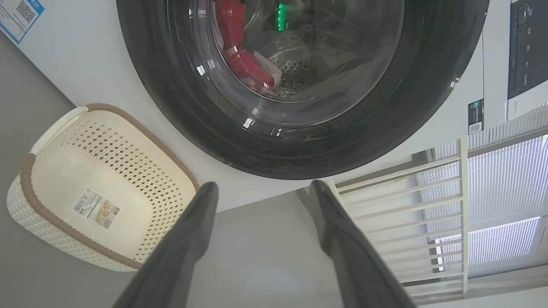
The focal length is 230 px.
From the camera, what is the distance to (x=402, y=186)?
59.77 inches

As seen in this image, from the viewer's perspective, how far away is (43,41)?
37.3 cm

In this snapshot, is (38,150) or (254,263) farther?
(254,263)

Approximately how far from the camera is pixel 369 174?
149.9cm

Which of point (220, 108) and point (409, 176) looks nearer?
point (220, 108)

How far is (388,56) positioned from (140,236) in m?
0.592

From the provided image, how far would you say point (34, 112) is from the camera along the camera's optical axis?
0.402m

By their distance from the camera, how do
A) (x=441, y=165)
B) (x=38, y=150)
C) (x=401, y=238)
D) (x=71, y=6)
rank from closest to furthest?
1. (x=38, y=150)
2. (x=71, y=6)
3. (x=441, y=165)
4. (x=401, y=238)

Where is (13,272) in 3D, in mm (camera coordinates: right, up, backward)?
(-391, -179, -311)

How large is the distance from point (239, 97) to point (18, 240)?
0.426m

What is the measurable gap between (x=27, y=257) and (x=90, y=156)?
0.204 m

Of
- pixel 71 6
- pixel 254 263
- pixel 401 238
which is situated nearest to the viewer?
pixel 71 6

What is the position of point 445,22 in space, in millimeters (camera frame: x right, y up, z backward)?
(218, 168, -295)

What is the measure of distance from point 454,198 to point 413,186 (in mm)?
234

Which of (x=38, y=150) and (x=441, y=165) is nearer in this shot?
(x=38, y=150)

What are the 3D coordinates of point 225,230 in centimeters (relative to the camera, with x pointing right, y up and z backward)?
(-16.9, -26.2, -80.1)

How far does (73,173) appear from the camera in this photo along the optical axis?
42.8 centimetres

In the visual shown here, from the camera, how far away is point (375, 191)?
5.156 ft

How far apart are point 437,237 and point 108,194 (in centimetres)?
202.6

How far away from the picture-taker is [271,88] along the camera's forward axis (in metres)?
0.488

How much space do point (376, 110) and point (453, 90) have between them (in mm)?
128

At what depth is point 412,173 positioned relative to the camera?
1448 mm

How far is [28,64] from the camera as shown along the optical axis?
1.358ft
